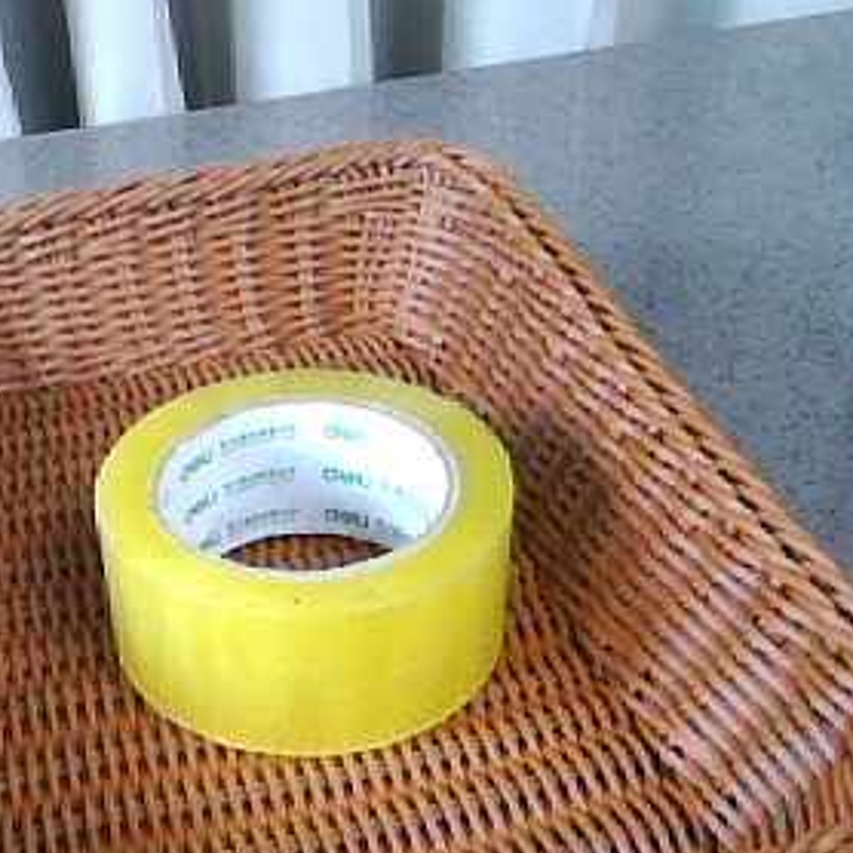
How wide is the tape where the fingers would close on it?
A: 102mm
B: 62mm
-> A
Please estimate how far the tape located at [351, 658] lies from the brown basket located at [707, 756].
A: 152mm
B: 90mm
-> B
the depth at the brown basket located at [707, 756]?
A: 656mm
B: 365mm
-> B
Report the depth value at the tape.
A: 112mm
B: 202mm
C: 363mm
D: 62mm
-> C
